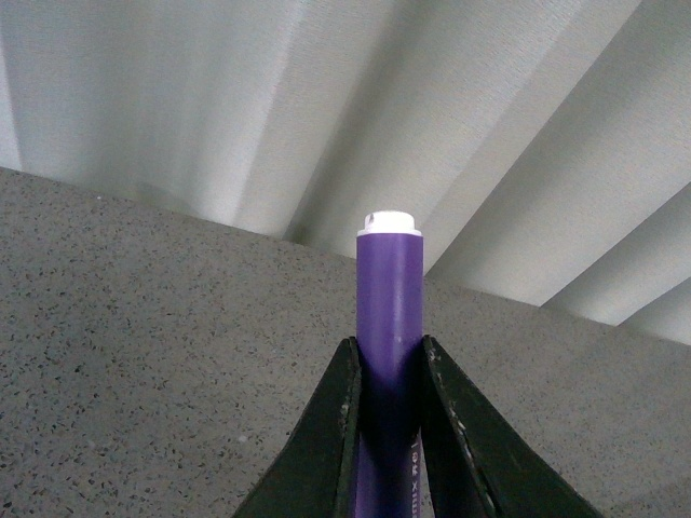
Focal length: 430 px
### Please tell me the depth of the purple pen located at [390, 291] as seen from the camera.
92mm

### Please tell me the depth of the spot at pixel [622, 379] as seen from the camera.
459mm

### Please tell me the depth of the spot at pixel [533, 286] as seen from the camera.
471mm

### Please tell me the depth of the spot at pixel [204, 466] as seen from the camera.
219mm

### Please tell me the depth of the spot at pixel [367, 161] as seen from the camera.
372mm

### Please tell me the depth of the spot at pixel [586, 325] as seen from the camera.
511mm

